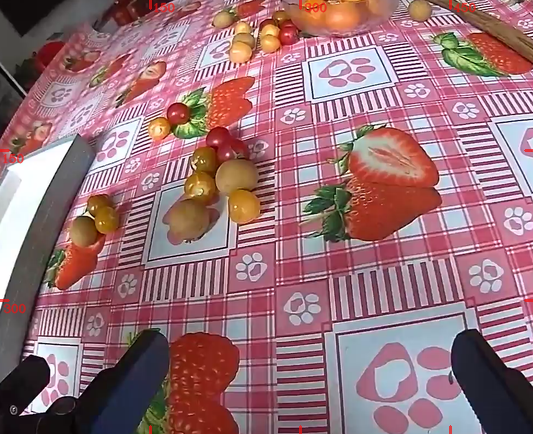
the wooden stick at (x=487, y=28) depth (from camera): 23.2 cm
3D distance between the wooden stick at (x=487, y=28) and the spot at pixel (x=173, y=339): 36.8 cm
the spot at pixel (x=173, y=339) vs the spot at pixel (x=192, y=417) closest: the spot at pixel (x=192, y=417)
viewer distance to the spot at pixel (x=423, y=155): 19.1 cm
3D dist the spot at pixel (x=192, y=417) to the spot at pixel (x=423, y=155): 20.5 cm
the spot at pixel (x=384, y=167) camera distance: 19.6 cm
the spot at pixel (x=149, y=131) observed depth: 29.4 cm
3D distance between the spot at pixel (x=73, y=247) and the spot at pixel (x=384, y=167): 26.8 cm
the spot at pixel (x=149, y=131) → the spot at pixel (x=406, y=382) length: 28.3 cm
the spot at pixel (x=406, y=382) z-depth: 12.9 cm
